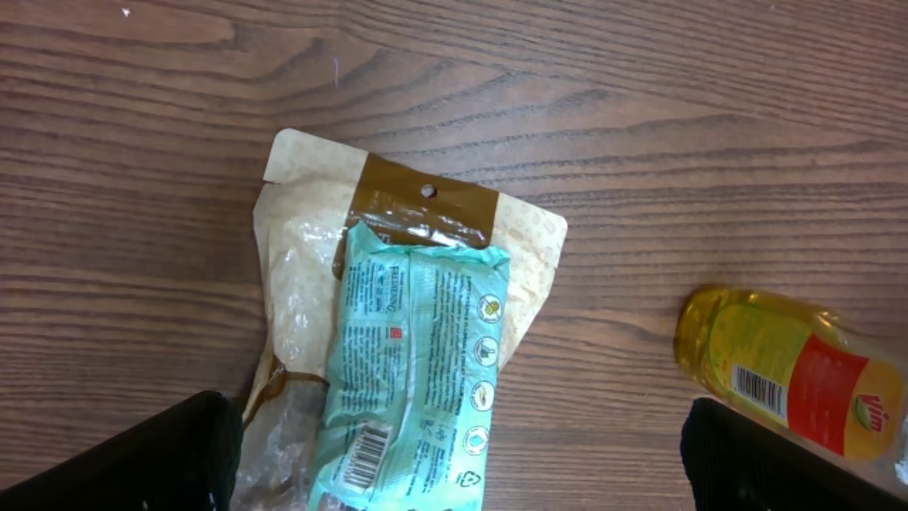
**If you're looking at the bottle at 802,375 in the image and want to look at the teal pouch at 420,307 next, which way do you shift your gaze, right or left?**
left

**To stop the teal pouch at 420,307 from being pushed sideways into the bottle at 802,375, which side of the teal pouch at 420,307 should a stopper go on, right or left, as the camera sees it?**
right

